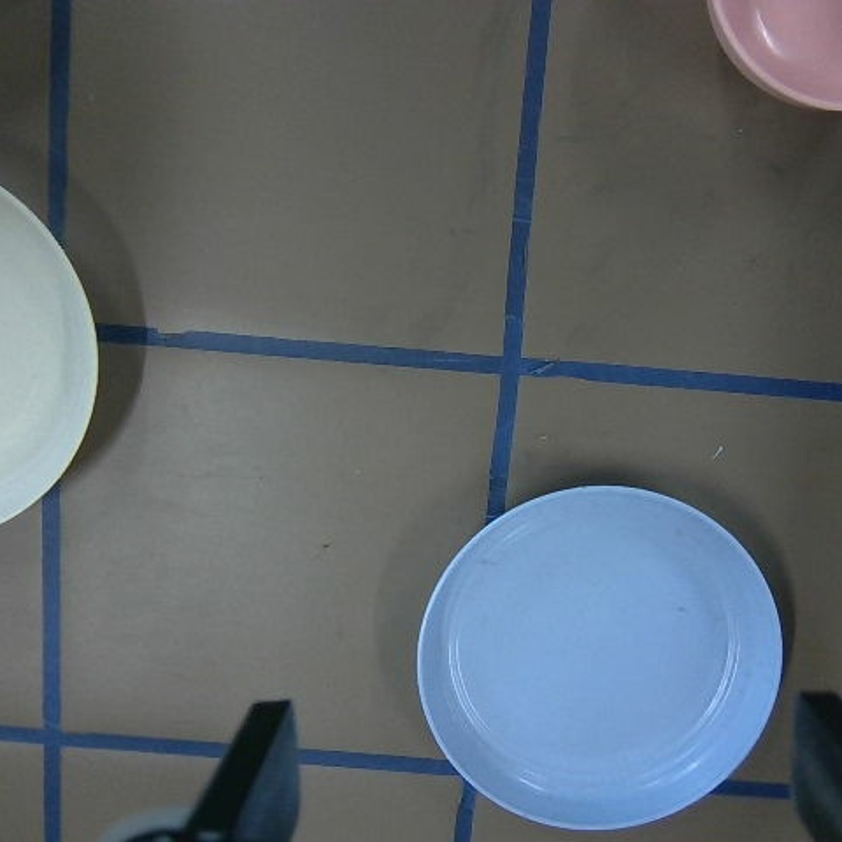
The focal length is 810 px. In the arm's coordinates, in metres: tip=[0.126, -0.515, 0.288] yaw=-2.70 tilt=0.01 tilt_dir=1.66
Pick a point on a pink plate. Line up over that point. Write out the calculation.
Pink plate: at (820, 53)
Going straight down, the gripper lands at: (504, 472)
Offset right in the image: about 0.165 m
Offset up in the image: about 0.217 m
Image right, in the arm's axes = (cos(yaw), sin(yaw)) = (cos(-2.70), sin(-2.70)) = (-0.904, -0.427)
Image up, in the arm's axes = (-sin(yaw), cos(yaw)) = (0.427, -0.904)
Move = offset right * image right + offset up * image up = 0.165 * (-0.904, -0.427) + 0.217 * (0.427, -0.904) = (-0.057, -0.267) m
New position = tip + move = (0.126, -0.515) + (-0.057, -0.267) = (0.069, -0.782) m
Distance to move = sqrt((-0.057)^2 + (-0.267)^2) = 0.273 m
Lined up before the move (within 0.02 m)? 0.273 >= 0.02, so no
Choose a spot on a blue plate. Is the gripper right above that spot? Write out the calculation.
Blue plate: at (602, 644)
Going straight down, the gripper lands at: (504, 472)
Offset right in the image: about 0.055 m
Offset up in the image: about -0.102 m
Image right, in the arm's axes = (cos(yaw), sin(yaw)) = (cos(-2.70), sin(-2.70)) = (-0.904, -0.427)
Image up, in the arm's axes = (-sin(yaw), cos(yaw)) = (0.427, -0.904)
Move = offset right * image right + offset up * image up = 0.055 * (-0.904, -0.427) + (-0.102) * (0.427, -0.904) = (-0.093, 0.069) m
New position = tip + move = (0.126, -0.515) + (-0.093, 0.069) = (0.033, -0.446) m
Distance to move = sqrt((-0.093)^2 + 0.069^2) = 0.116 m
Lined up (within 0.02 m)? 0.116 >= 0.02, so no
